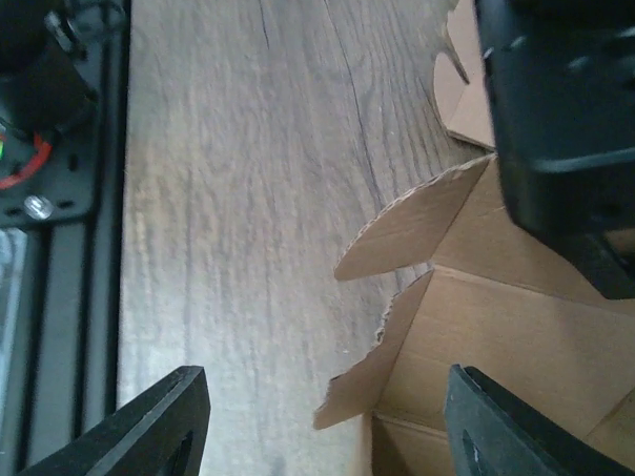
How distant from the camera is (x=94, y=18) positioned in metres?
0.360

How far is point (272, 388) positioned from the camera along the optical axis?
0.805ft

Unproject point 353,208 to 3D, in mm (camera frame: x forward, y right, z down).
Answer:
(297, 26, -21)

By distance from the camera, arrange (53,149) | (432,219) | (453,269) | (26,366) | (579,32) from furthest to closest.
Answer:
(53,149) > (26,366) > (453,269) > (432,219) > (579,32)

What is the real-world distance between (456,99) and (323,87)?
0.109 metres

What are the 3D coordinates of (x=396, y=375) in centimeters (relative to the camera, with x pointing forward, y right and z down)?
(20.2, 3.9, 6.8)

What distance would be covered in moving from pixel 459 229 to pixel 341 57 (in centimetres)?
27.5

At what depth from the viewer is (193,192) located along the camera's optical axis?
30.2 centimetres

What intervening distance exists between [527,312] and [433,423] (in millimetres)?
98

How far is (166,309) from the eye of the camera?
26.5 centimetres

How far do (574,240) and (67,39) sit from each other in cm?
40.7

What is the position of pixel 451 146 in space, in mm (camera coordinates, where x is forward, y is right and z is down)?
(321, 105, -72)

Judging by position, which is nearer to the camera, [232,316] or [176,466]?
[176,466]

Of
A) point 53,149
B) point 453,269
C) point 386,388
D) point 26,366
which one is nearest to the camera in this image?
point 453,269

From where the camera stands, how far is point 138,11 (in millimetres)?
384

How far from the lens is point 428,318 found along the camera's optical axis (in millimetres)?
173

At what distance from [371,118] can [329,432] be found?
234 mm

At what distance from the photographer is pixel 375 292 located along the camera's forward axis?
27.1 cm

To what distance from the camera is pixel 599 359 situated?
164mm

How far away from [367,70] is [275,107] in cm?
8.8

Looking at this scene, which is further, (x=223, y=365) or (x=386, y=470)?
(x=223, y=365)

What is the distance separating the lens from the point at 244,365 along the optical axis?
0.823 feet

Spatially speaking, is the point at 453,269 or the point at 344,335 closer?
the point at 453,269
